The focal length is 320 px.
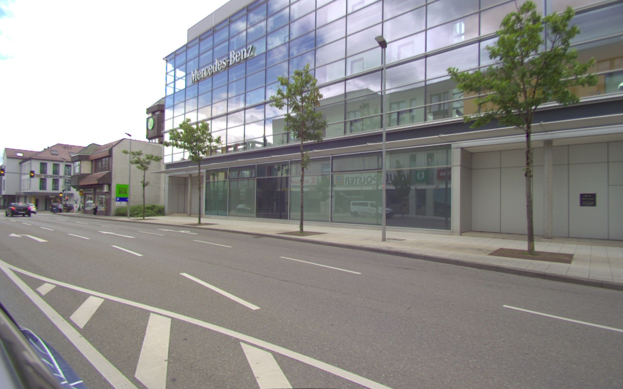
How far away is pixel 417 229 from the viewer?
53.2ft

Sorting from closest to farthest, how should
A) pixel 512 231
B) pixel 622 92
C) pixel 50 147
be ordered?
pixel 622 92, pixel 512 231, pixel 50 147

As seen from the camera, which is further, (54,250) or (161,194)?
(161,194)

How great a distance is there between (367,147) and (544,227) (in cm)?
872

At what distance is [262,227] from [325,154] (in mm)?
5805

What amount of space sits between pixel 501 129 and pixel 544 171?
11.7 ft

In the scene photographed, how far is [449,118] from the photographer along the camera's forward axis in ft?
49.4

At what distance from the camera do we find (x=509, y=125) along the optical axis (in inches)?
481

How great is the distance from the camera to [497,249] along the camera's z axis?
1035 cm

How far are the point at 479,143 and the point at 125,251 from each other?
47.5 ft

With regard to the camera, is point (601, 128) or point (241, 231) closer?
point (601, 128)

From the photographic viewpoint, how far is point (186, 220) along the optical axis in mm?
26647

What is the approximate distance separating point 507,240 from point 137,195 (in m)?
39.3

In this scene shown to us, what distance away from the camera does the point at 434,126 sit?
1573cm

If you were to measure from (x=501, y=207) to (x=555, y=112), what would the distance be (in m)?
4.67

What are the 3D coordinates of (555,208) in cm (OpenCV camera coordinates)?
(1047, 60, 1359)

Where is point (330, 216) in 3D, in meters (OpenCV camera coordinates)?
(1.48, 1.36, 19.85)

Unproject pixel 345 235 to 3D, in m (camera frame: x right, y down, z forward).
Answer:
(1.77, 1.86, 14.89)

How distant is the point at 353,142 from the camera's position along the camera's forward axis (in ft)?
61.8

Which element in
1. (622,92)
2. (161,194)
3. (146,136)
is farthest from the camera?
(146,136)

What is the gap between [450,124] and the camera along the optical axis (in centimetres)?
1525

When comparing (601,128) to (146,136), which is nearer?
(601,128)

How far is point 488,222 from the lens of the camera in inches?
621
